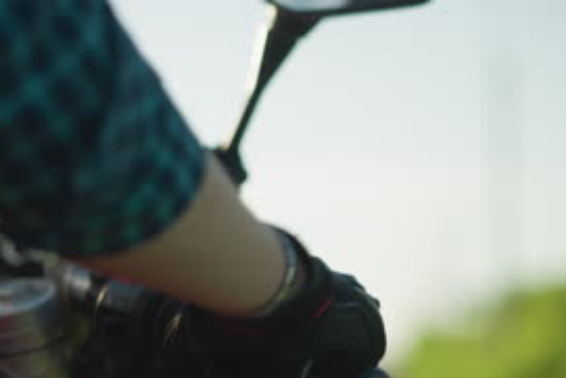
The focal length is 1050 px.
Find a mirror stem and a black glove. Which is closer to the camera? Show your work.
Mirror stem: pixel (264, 74), depth: about 78.6 cm
Black glove: pixel (274, 347), depth: about 65.7 cm
Comparison: 65.7 < 78.6
Closer: black glove
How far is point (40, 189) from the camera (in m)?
0.496
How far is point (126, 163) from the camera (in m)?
0.504
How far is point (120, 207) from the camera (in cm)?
51.0
